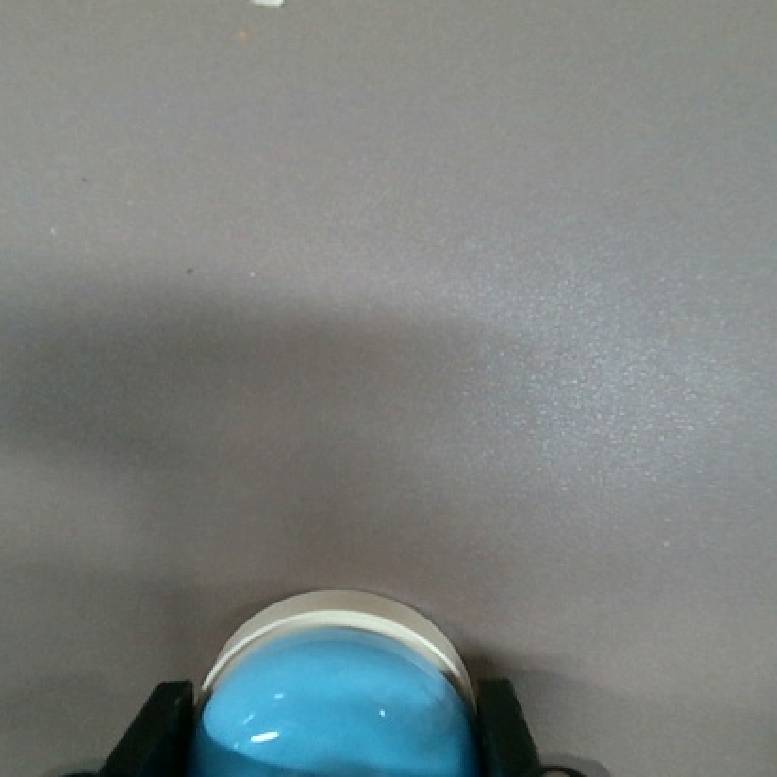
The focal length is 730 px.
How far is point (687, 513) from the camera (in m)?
0.155
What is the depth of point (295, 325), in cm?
15.1
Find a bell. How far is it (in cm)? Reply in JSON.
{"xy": [336, 776], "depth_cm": 12.5}
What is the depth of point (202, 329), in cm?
15.1
